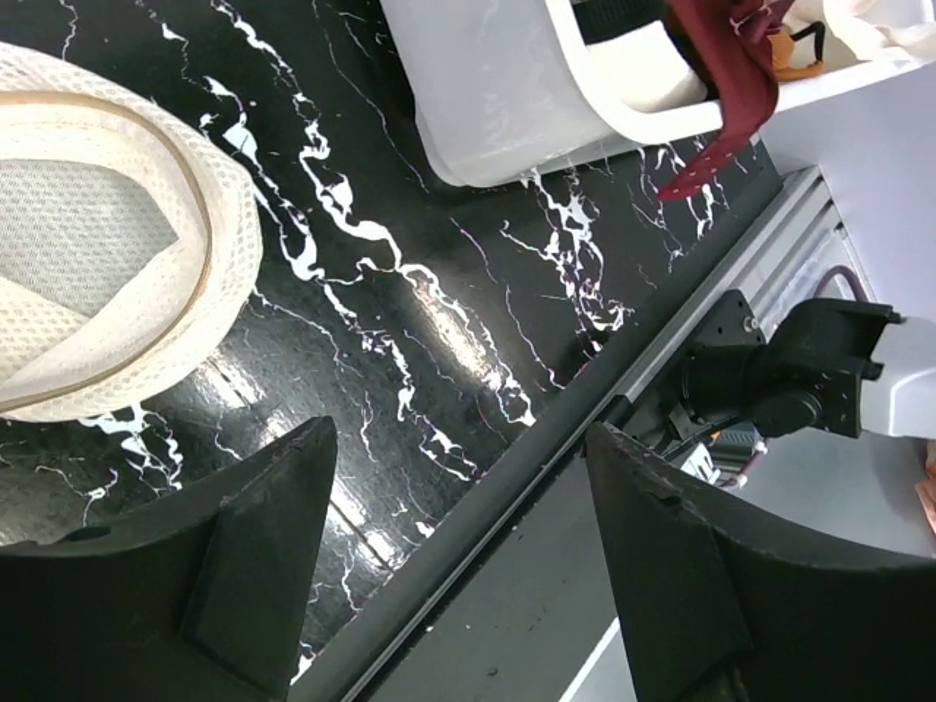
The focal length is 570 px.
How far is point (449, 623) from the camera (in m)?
0.363
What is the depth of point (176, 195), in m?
0.243
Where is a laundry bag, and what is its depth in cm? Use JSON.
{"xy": [132, 223], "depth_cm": 28.4}
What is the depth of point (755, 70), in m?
0.271
